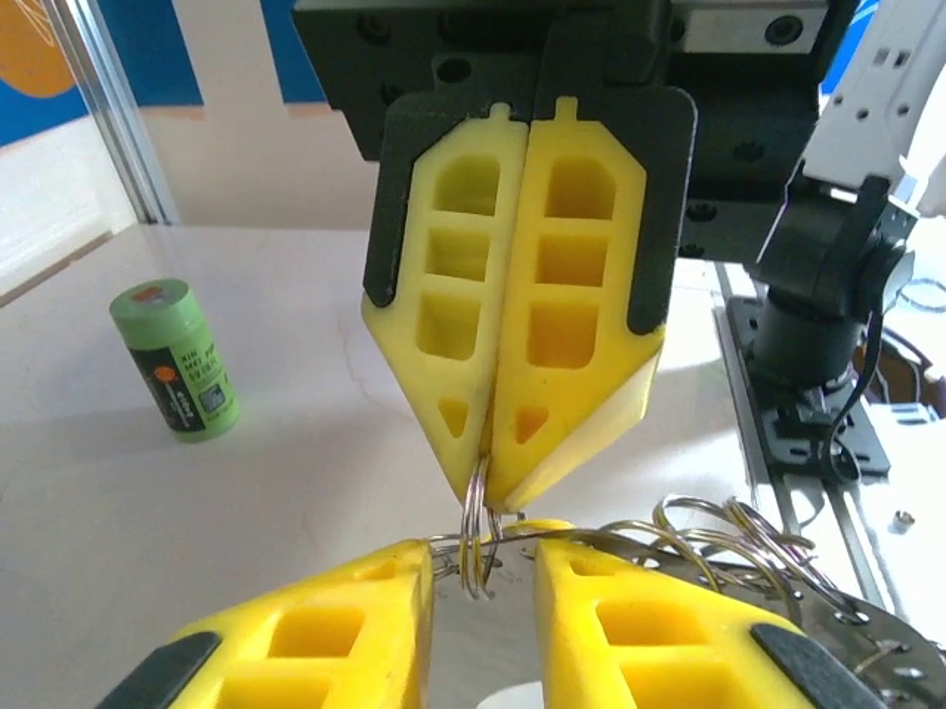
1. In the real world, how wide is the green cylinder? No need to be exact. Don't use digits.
Forty-nine millimetres.
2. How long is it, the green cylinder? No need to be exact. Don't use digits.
One hundred fourteen millimetres.
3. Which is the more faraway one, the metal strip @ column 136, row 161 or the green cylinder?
The metal strip.
